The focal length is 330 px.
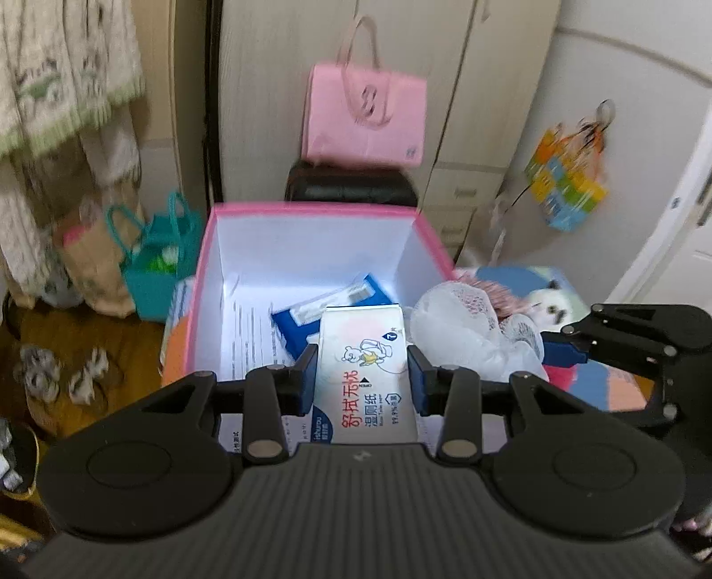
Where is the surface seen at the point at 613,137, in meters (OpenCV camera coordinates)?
(0.726, -0.393, 0.682)

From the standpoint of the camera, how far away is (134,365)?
0.902m

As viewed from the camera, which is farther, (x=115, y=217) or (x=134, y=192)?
(x=134, y=192)

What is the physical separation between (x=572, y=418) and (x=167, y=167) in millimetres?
1192

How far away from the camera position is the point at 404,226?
33.6cm

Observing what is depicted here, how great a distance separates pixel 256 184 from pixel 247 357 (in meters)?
0.794

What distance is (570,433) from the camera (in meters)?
0.056

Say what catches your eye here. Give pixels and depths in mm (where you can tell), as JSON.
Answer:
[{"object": "teal bag", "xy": [156, 263], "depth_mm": 836}, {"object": "pink tote", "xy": [365, 120], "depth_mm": 797}, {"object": "open pink box", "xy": [312, 209], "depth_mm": 305}, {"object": "mesh sponge", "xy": [463, 325]}, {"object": "black suitcase", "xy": [352, 183], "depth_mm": 849}, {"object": "printed sheet", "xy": [249, 339], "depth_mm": 313}]

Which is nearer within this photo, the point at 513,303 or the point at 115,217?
the point at 513,303

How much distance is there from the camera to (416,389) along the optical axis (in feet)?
0.391

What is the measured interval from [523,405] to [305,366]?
8.0cm

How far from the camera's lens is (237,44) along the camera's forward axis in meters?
0.663

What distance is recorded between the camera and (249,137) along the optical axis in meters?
0.859

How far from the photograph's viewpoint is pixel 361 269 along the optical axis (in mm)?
365

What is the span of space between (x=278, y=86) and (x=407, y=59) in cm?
37.2

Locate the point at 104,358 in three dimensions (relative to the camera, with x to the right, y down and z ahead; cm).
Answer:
(-84.2, 27.5, 83.0)

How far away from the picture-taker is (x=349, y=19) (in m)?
0.686

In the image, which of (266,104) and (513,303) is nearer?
(513,303)
